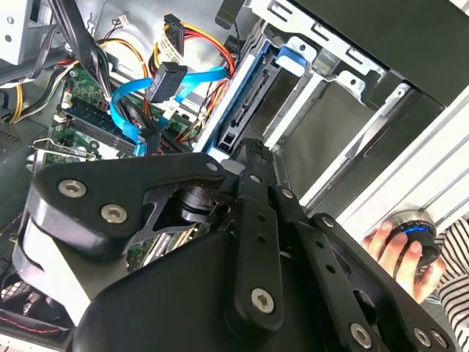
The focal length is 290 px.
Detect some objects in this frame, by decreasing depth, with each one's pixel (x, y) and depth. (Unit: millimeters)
green circuit board: [67, 137]; 340 mm
green circuit board: [83, 88]; 315 mm
black cable bundle: [55, 75]; 302 mm
red and yellow wire: [222, 86]; 249 mm
black cable bundle: [45, 47]; 224 mm
blue flat cable: [191, 81]; 217 mm
red and yellow wire: [192, 31]; 196 mm
black cable connector: [175, 33]; 182 mm
black cable bundle: [66, 13]; 178 mm
black cable connector: [152, 136]; 157 mm
black cable connector: [169, 76]; 146 mm

